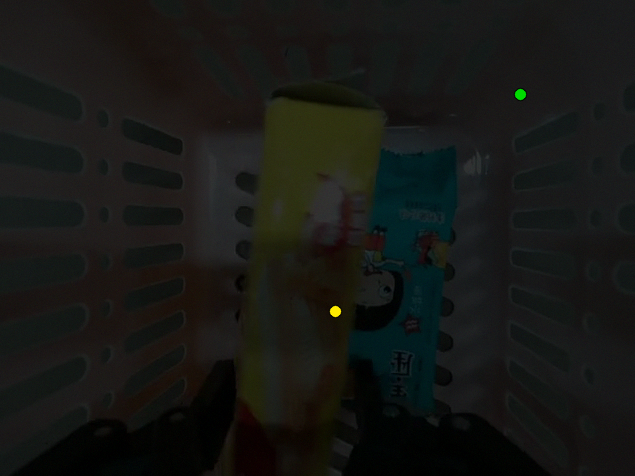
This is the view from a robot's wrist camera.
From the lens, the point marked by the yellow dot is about 0.108 meters away.
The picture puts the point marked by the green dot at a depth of 0.153 meters.
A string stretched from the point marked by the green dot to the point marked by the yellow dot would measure 0.118 meters.
